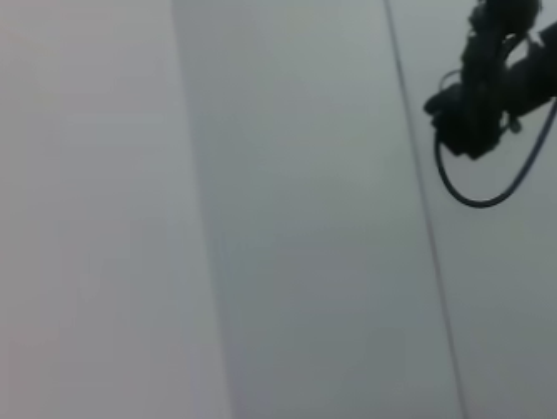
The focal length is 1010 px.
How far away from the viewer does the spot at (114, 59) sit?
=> About 37.0 inches from the camera.
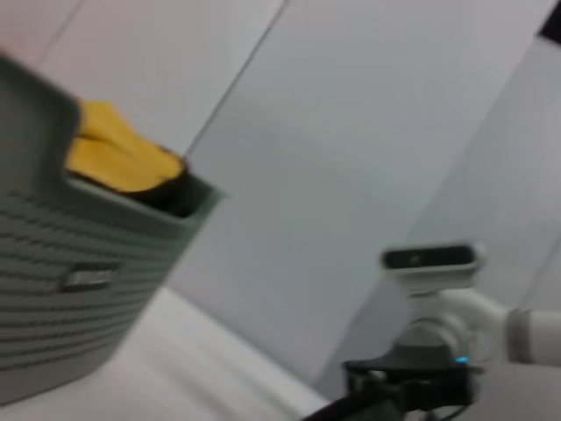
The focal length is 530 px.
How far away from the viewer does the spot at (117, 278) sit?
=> About 14.5 inches from the camera.
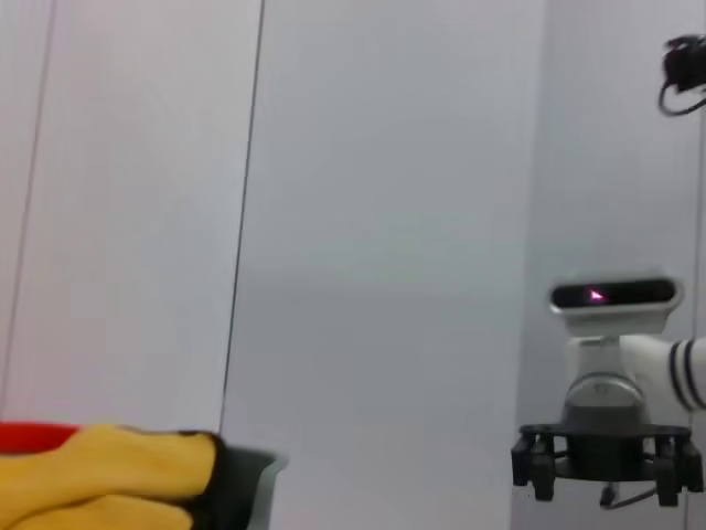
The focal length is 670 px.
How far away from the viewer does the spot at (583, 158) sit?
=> About 55.1 inches from the camera.
